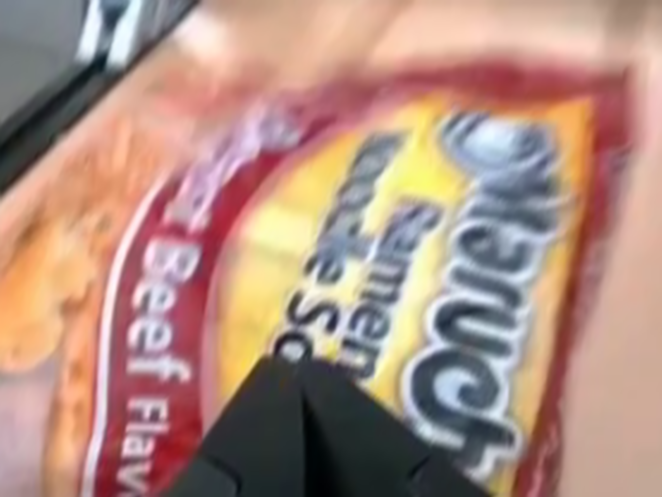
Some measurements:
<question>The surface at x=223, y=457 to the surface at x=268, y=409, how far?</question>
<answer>1.4 cm</answer>
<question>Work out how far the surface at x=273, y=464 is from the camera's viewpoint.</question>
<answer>7.3 cm</answer>
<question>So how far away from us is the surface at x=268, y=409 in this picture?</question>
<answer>8.6 cm</answer>
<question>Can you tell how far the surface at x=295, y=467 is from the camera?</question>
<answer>7.2 cm</answer>
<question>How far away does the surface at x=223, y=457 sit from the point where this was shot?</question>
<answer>7.3 cm</answer>
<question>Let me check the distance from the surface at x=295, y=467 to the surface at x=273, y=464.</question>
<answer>0.2 cm</answer>
